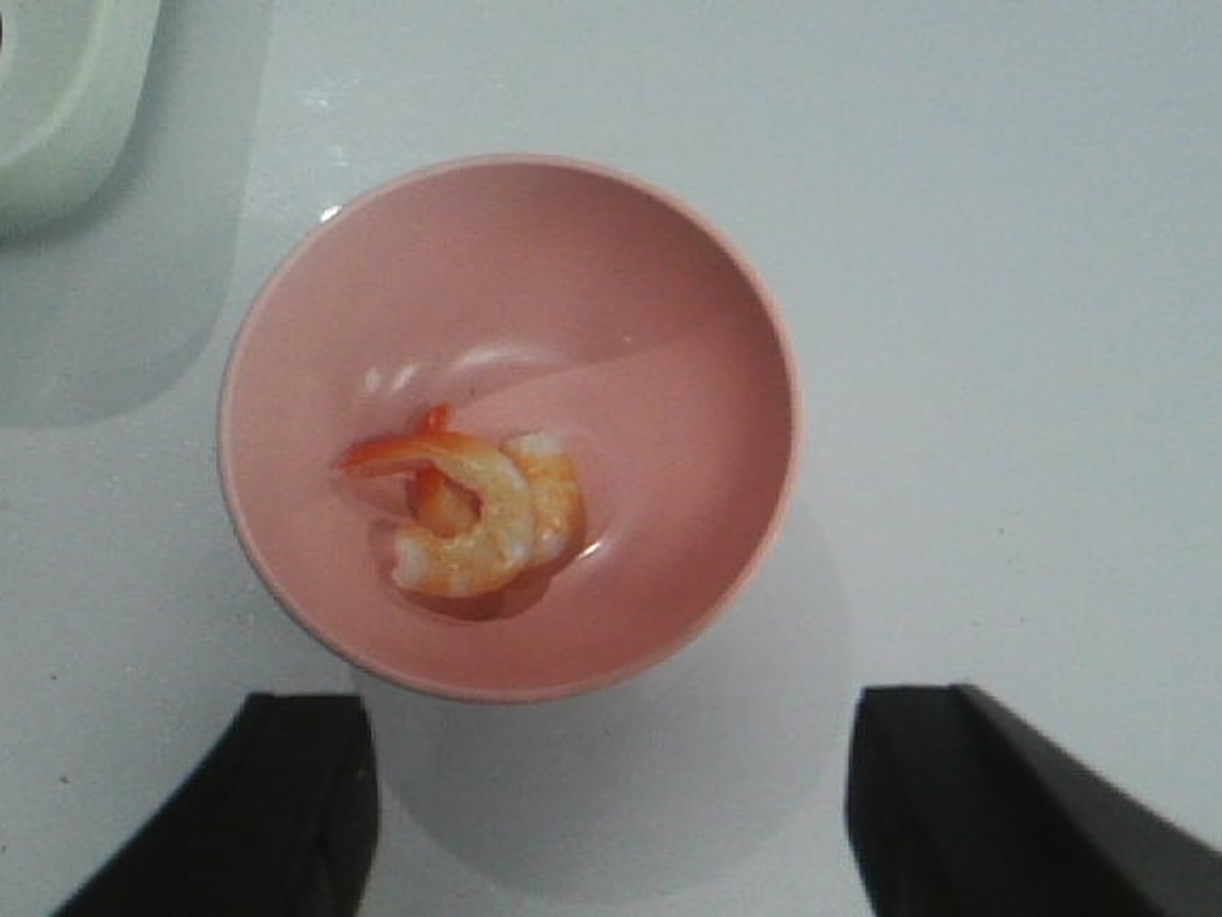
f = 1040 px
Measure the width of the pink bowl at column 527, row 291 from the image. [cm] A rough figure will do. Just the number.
14

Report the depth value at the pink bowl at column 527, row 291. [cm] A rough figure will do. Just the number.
29

